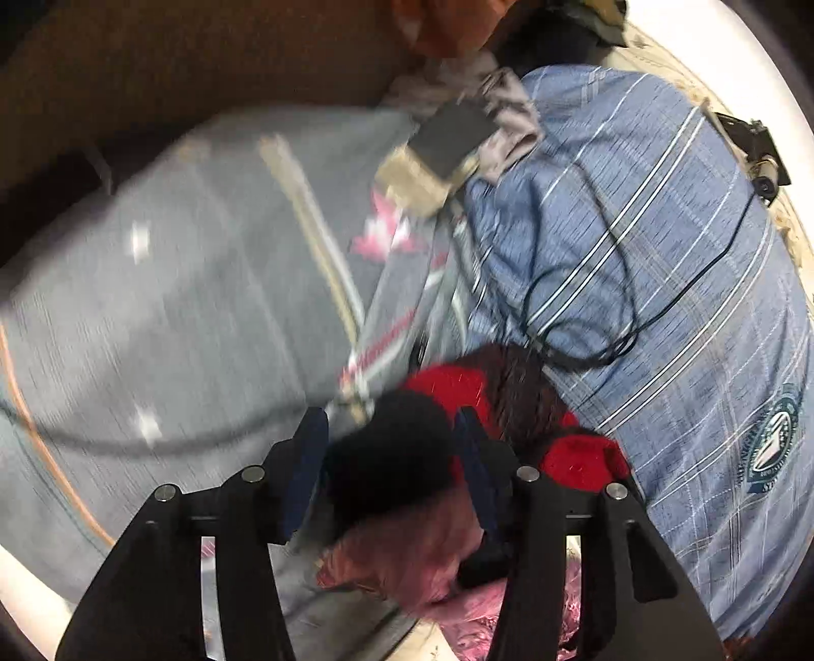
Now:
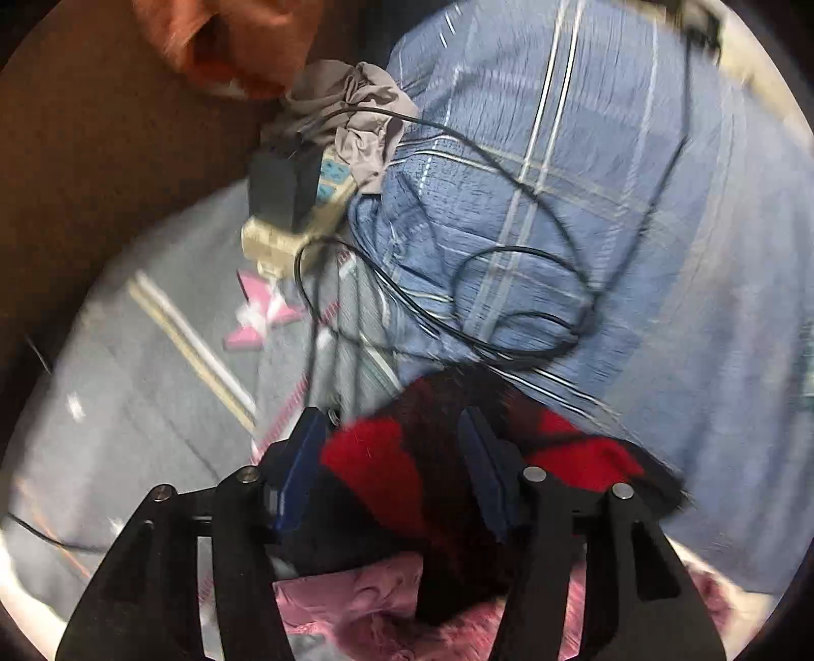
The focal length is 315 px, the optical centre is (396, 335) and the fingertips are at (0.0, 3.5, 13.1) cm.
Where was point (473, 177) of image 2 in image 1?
[582, 208]
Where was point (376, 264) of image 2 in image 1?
[477, 238]
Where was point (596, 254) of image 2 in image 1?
[642, 303]
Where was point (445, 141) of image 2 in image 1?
[573, 172]
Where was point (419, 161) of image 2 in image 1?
[551, 177]
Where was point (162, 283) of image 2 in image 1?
[299, 159]
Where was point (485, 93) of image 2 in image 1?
[612, 153]
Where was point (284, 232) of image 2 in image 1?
[433, 175]
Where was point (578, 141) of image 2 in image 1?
[659, 219]
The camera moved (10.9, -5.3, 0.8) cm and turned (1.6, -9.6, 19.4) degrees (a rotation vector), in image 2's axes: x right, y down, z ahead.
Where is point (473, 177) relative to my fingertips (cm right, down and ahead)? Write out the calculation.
Same point in image 1: (582, 208)
Lens distortion: too large to triangulate
Estimated depth ≈ 21.5 cm
Right of the camera ≈ 5.9 cm
Down from the camera ≈ -12.1 cm
From the fingertips = (right, down, depth) − fingertips = (5.9, -12.1, 21.5) − (0.0, 3.5, 13.1) = (5.9, -15.6, 8.4) cm
Between the fingers? no
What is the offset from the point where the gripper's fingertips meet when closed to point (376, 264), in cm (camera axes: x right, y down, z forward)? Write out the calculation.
Same point in image 1: (477, 238)
Lens distortion: small
Corrected for the turn = (477, 238) rotated by (-1.6, 9.6, -19.4) degrees = (496, 212)
Disparity in x = 496 − 376 = 120 px
Pixels from centre = 496 − 396 = 100 px
Depth = (focal length × move right − pixels from centre × move ahead) ÷ disparity = (315 × 10.9 − 100 × 0.8) ÷ 120 = (3433.5 − 80) ÷ 120 = 3353.5 ÷ 120 = 27.9 cm
Right of the camera = (x − centre x) × depth ÷ focal length = (376 − 396) × 27.9 ÷ 315 = -1.8 cm
Down from the camera = (y − centre y) × depth ÷ focal length = (264 − 335) × 27.9 ÷ 315 = -6.3 cm
From the fingertips = (right, down, depth) − fingertips = (-1.8, -6.3, 27.9) − (0.0, 3.5, 13.1) = (-1.8, -9.8, 14.8) cm
Between the fingers? no
